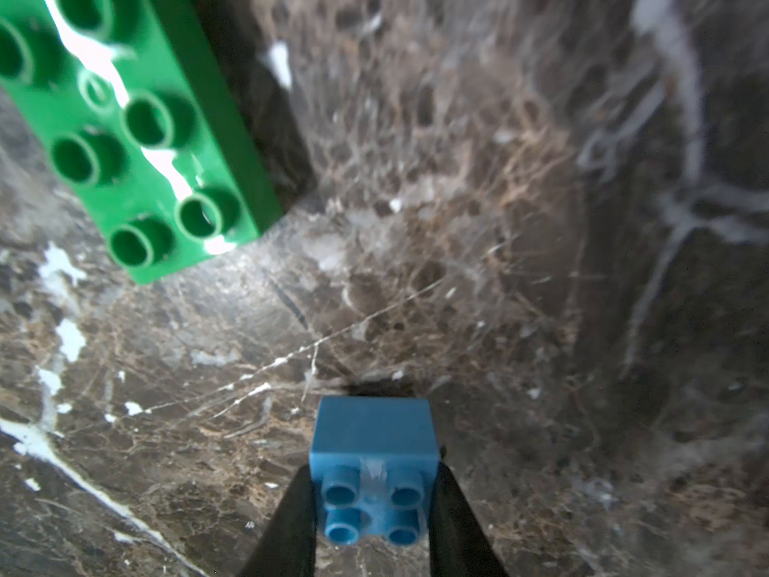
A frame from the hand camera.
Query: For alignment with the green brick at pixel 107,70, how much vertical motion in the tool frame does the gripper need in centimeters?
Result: up by 9.5 cm
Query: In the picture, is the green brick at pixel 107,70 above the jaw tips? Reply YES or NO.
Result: YES
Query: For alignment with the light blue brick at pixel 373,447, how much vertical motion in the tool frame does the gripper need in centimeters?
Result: up by 1.9 cm
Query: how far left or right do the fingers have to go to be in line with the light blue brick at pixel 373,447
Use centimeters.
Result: right by 0.1 cm
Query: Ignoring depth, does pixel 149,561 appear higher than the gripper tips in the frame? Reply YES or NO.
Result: NO
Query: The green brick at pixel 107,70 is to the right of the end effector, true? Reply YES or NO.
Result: NO
